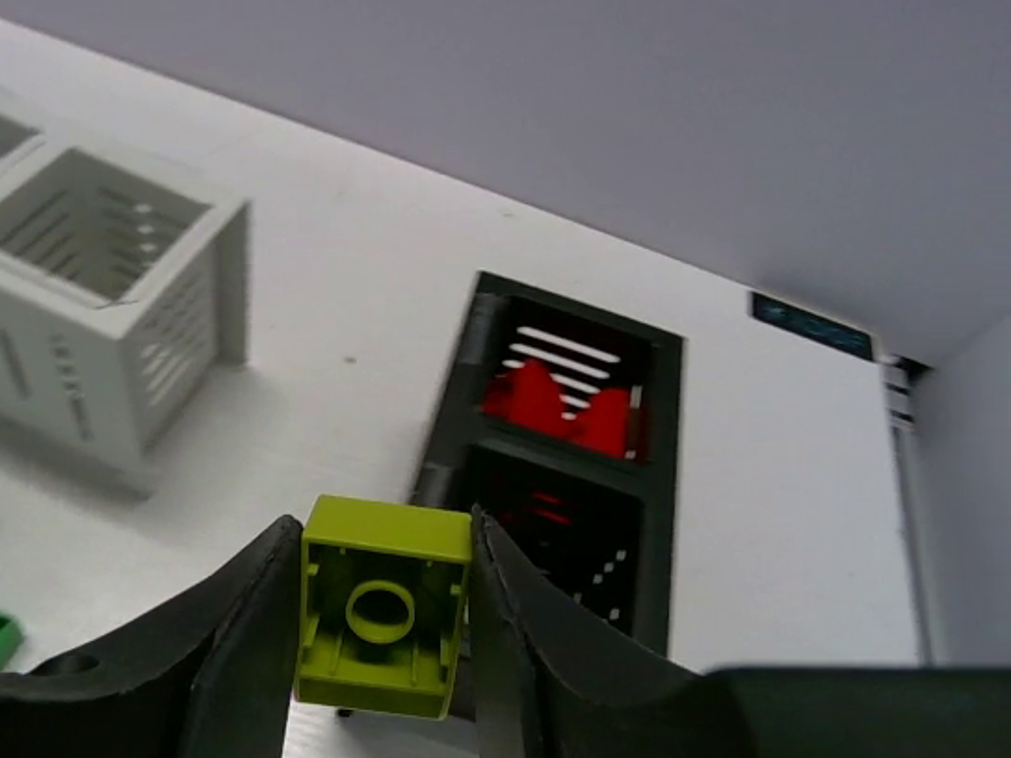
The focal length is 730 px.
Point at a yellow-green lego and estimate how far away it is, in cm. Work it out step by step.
Position in the image: (385, 567)
Opposite edges: (367, 708), (392, 504)
Apparent size = √((392 - 367)² + (708 - 504)²) = 206 px
Actual size ≈ 4.1 cm
Depth = focal length · actual size / apparent size = 730 · 4.1 / 206 = 14.5 cm
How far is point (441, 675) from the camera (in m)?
0.143
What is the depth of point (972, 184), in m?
0.487
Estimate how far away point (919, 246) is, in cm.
53.0
